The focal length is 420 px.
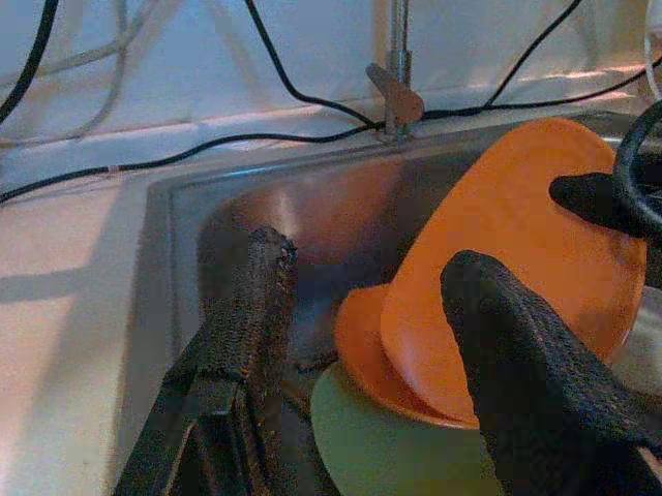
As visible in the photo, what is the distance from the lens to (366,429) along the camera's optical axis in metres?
0.321

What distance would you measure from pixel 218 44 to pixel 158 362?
33.8 centimetres

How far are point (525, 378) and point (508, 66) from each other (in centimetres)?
58.2

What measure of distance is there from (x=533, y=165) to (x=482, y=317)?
9.22 inches

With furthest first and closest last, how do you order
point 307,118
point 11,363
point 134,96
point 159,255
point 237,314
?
point 307,118 → point 134,96 → point 159,255 → point 11,363 → point 237,314

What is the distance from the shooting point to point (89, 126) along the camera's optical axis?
1.315ft

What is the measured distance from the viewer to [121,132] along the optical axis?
1.346 feet

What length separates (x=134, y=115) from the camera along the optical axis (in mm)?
410

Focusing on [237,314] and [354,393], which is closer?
[237,314]

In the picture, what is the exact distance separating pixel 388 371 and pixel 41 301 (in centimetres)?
24.7

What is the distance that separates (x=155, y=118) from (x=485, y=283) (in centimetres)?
42.0

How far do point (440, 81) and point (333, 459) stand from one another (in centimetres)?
45.0

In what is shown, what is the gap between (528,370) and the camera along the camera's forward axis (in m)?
0.067

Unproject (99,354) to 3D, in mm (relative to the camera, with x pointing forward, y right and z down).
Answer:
(191, -109, 48)

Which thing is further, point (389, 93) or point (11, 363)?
point (389, 93)

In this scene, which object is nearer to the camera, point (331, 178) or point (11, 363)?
point (11, 363)

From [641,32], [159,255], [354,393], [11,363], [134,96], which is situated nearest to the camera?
[11,363]

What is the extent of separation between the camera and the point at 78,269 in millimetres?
264

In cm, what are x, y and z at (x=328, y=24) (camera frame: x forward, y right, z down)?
(42.8, -0.7, -23.9)

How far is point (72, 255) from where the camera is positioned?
28.2 cm

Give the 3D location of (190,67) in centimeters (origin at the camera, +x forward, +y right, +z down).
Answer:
(40.6, -14.2, -18.3)

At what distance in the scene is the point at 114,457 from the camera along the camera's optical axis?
0.142 m

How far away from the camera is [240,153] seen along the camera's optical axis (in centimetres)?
44.7
